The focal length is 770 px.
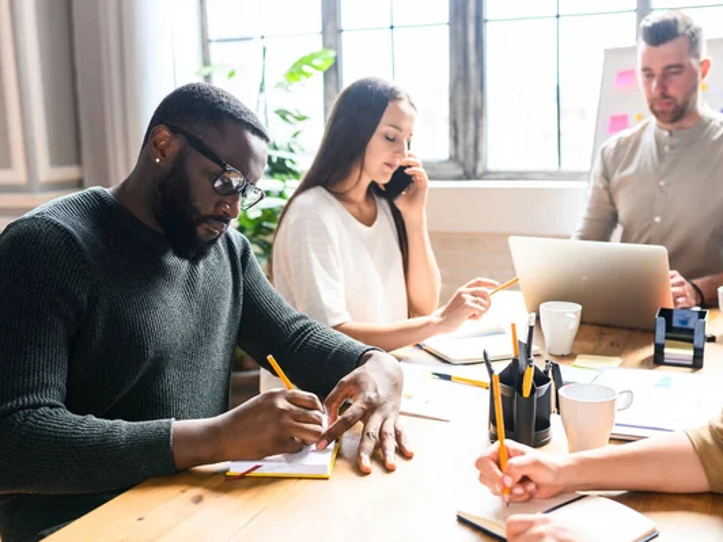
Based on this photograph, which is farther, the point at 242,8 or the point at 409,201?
the point at 242,8

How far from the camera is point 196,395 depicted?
1390 millimetres

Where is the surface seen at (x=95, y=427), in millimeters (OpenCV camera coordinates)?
(-375, 221, 1086)

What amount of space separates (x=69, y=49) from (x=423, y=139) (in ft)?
5.42

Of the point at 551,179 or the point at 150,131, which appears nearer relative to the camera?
the point at 150,131

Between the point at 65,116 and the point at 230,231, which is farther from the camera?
the point at 65,116

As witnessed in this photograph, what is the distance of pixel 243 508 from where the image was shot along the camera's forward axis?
98cm

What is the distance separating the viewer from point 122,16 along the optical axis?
11.0 ft

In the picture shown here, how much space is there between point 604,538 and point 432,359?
814 millimetres

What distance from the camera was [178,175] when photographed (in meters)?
1.30

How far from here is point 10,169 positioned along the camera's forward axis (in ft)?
10.9

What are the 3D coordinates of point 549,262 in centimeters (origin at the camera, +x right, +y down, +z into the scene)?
(45, -2, 187)

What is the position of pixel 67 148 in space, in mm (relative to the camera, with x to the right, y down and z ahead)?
(-1331, -553, 3479)

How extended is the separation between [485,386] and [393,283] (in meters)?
0.78

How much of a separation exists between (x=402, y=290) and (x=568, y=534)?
139cm

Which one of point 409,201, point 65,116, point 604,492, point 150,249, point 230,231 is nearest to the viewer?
point 604,492

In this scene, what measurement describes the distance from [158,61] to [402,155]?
71.6 inches

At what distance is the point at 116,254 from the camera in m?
1.27

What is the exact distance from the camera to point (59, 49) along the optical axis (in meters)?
3.39

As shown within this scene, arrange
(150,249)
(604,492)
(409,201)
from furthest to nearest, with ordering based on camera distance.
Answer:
1. (409,201)
2. (150,249)
3. (604,492)

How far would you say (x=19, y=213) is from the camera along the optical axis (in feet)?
11.0

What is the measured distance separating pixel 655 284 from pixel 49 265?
129 centimetres

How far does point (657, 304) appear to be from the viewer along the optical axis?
5.92 feet
